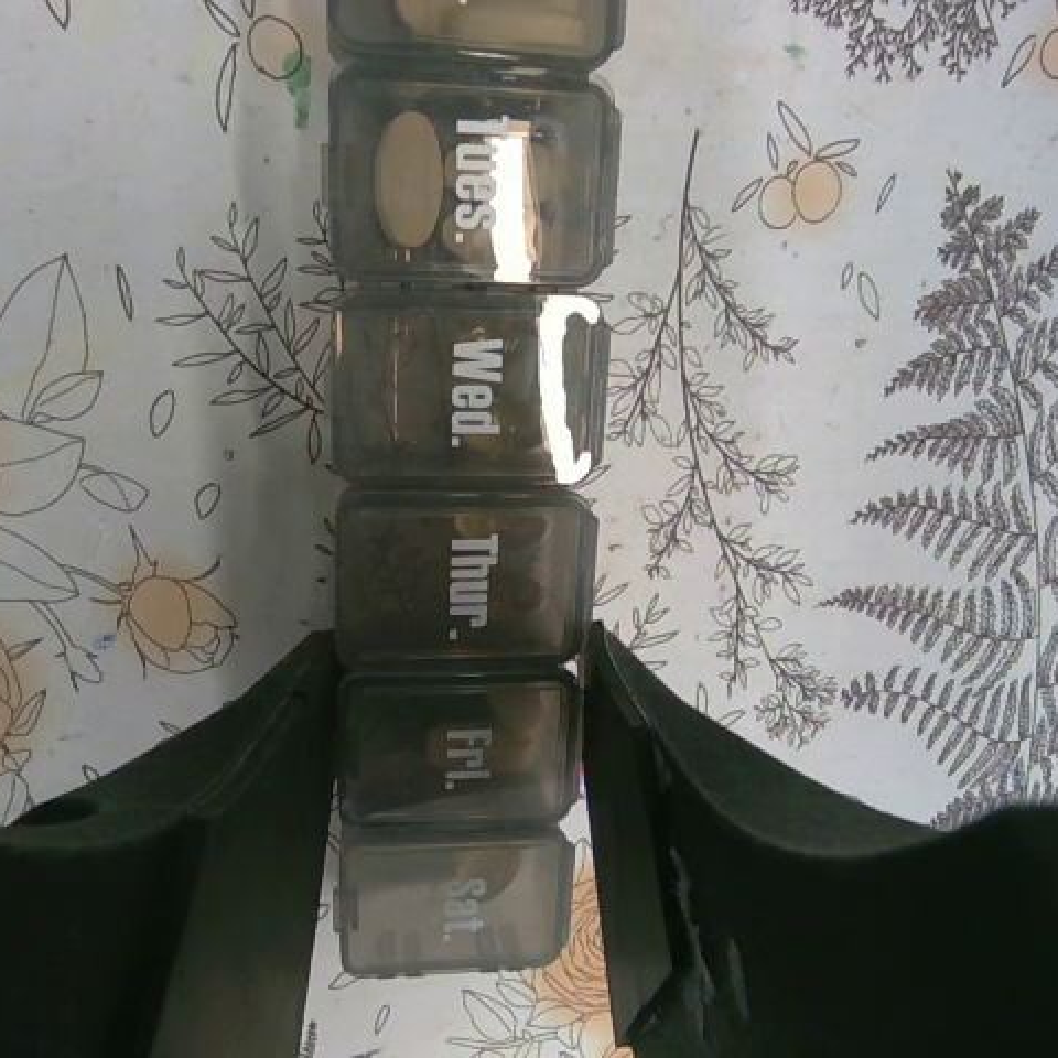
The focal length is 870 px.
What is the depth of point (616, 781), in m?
0.11
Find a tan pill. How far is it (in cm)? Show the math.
Pixel: (408, 153)
Opposite edges: (409, 111), (409, 247)
Apparent span = 247 - 111 = 136 px
True span ~ 1.7 cm
Depth = focal length * true span / apparent span = 870 * 1.7 / 136 = 10.9 cm
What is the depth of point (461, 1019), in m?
0.18
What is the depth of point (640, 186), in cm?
14.4
